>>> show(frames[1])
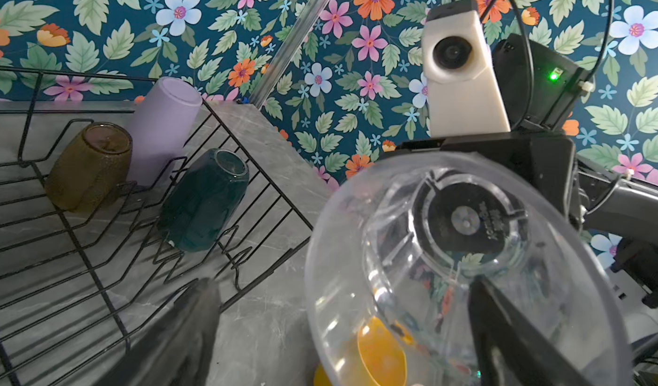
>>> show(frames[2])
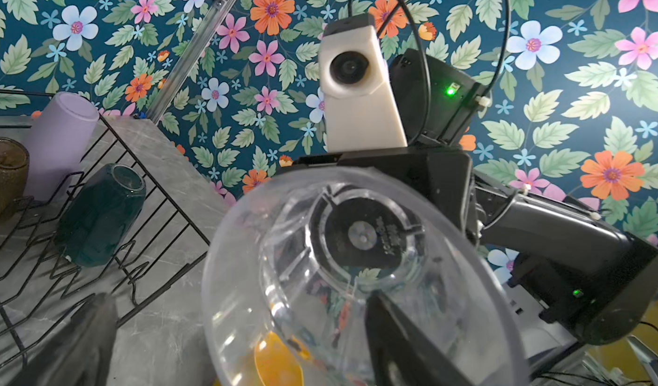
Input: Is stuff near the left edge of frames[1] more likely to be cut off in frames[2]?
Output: yes
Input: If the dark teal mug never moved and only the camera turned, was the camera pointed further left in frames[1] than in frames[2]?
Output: yes
